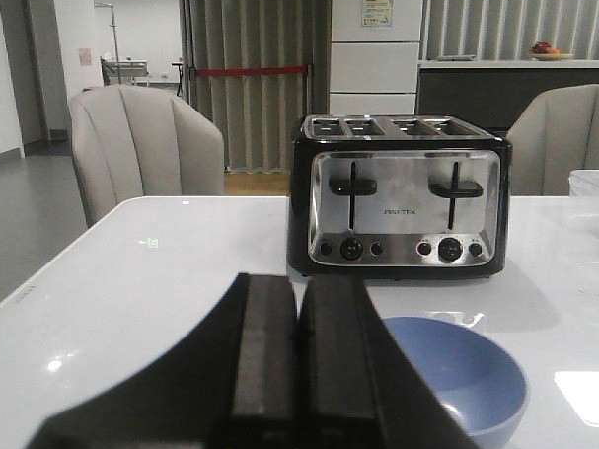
Between the spot at [187, 397] and the spot at [94, 170], the more distant from the lens is the spot at [94, 170].
Between the spot at [188, 314] and the spot at [135, 113], the more distant from the lens is the spot at [135, 113].
Between the spot at [264, 309] and the spot at [580, 341], the more distant from the lens is the spot at [580, 341].
The distance separating the spot at [188, 314] and the spot at [187, 397] is roughly 47.6 centimetres.
Seen from the camera, the spot at [186, 137] lies at a depth of 159.8 centimetres.
Taking depth into account, the spot at [94, 170] and the spot at [264, 309] are 145.8 centimetres apart.
